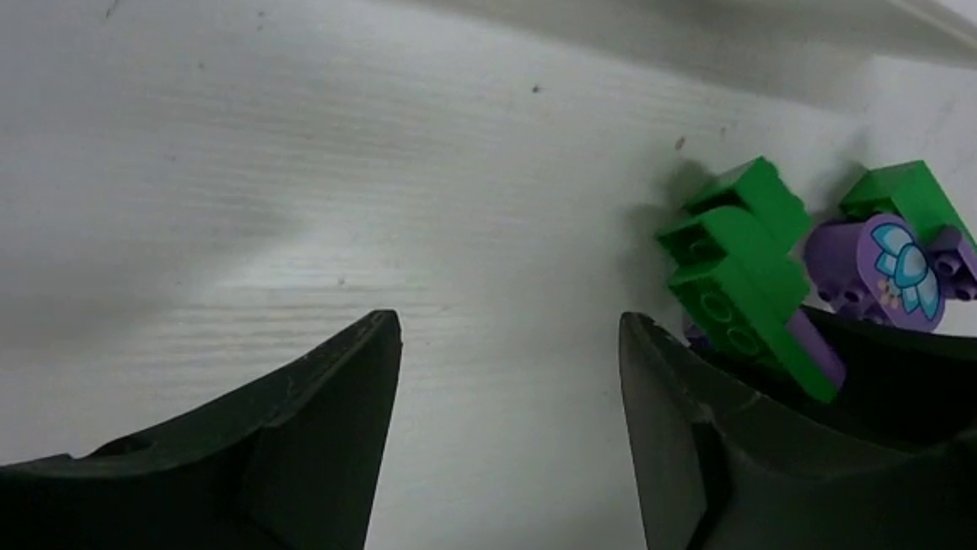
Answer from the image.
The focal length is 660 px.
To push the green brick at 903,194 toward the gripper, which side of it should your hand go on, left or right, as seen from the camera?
right
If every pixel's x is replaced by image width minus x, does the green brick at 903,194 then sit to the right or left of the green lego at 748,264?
left
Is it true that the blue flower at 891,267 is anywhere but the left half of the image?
yes
